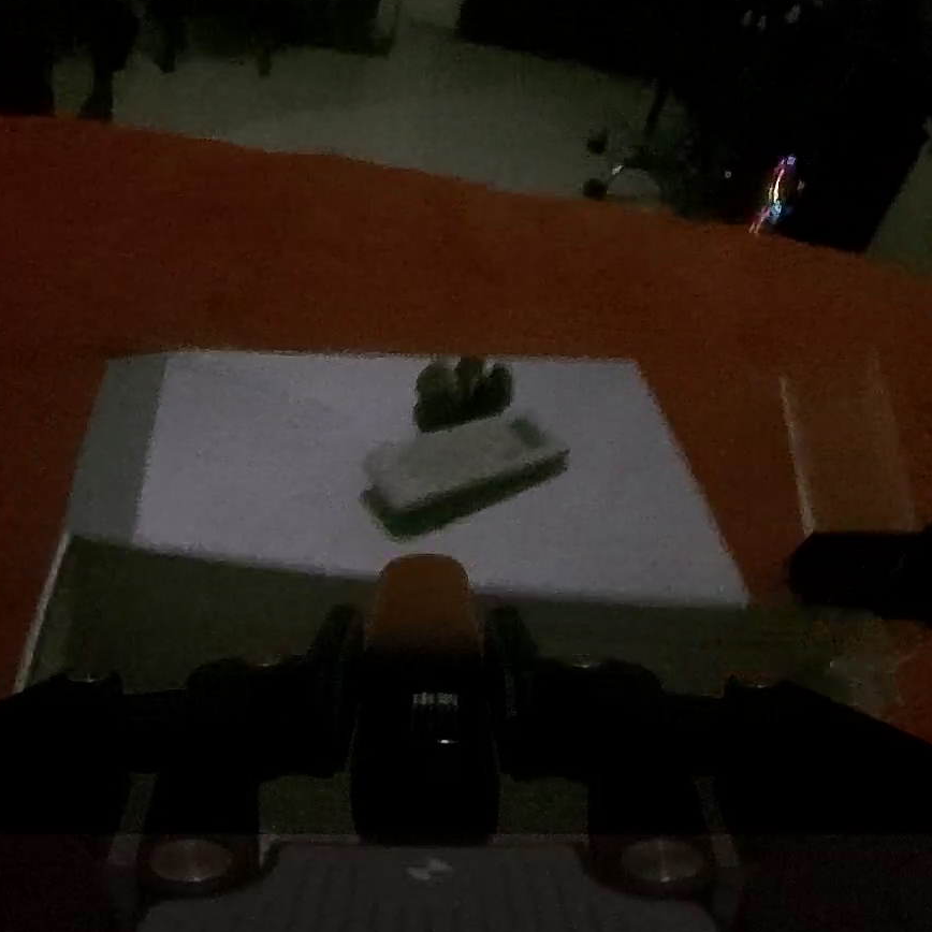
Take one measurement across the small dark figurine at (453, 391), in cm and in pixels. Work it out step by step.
Real span ≈ 6.4 cm
Opposite edges: (417, 398), (511, 382)
Span in the image = √((511 − 417)² + (398 − 382)²) = 95 px
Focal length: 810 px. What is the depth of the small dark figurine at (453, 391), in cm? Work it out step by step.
Depth = focal length × real span / span in the image = 810 × 6.4 / 95 = 54.6 cm
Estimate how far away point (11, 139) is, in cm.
73.9
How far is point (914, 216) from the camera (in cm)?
121.0
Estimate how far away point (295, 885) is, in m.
0.054
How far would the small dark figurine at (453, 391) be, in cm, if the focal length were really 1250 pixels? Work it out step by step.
Depth = focal length × real span / span in the image = 1250 × 6.4 / 95 = 84.2 cm
